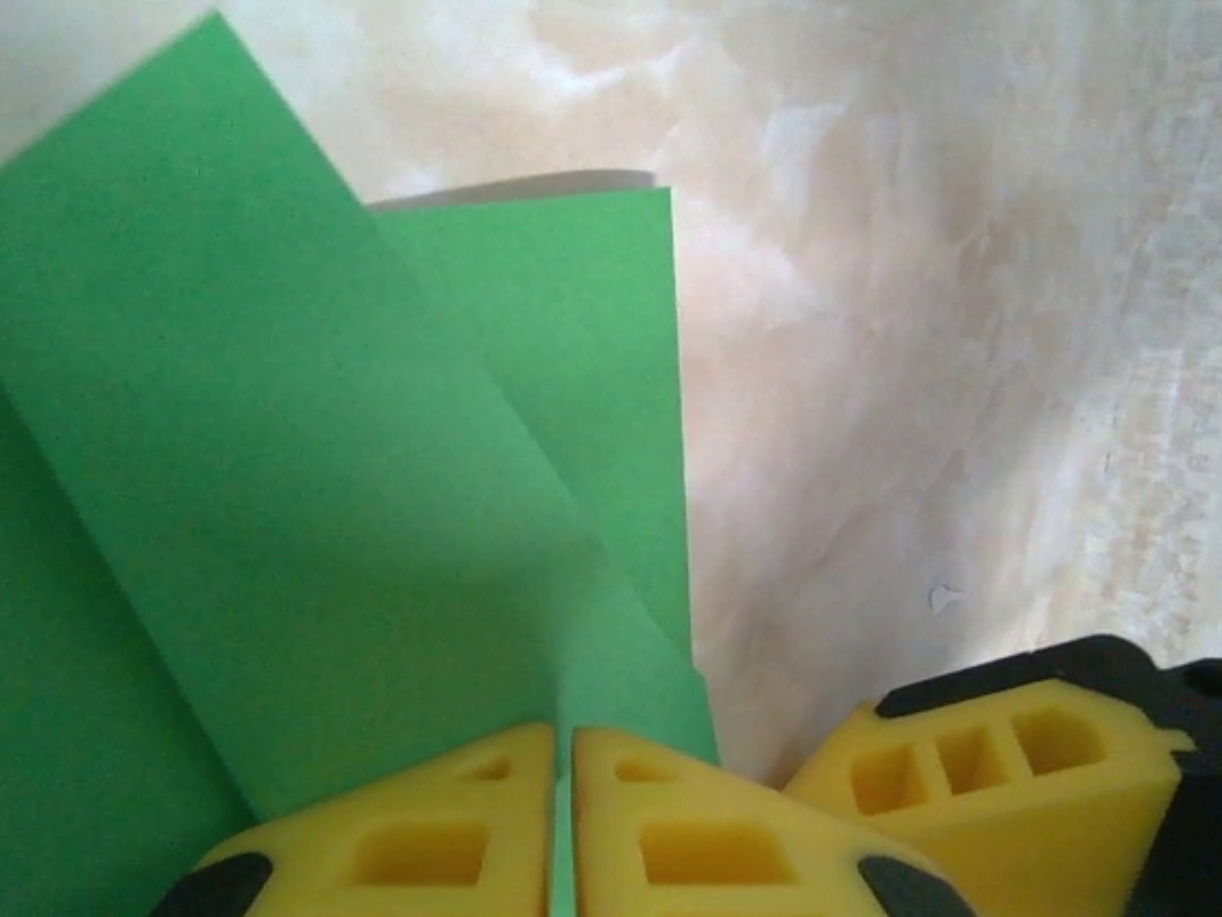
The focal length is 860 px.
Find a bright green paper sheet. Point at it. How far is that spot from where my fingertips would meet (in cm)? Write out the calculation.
Where the fingertips would meet: at (561, 768), depth ≈ 9.4 cm
Bright green paper sheet: at (362, 454), depth ≈ 7.3 cm
Ahead = object depth - fingertip depth = 7.3 - 9.4 = -2.1 cm
Right of the fingertips ≈ -1.7 cm
Down from the fingertips ≈ -3.4 cm
Distance = sqrt(ahead^2 + right^2 + down^2) = sqrt((-2.1)^2 + (-1.7)^2 + (-3.4)^2) = 4.3 cm
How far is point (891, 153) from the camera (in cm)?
13.4
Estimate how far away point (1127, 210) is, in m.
0.226
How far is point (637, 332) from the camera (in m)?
0.097
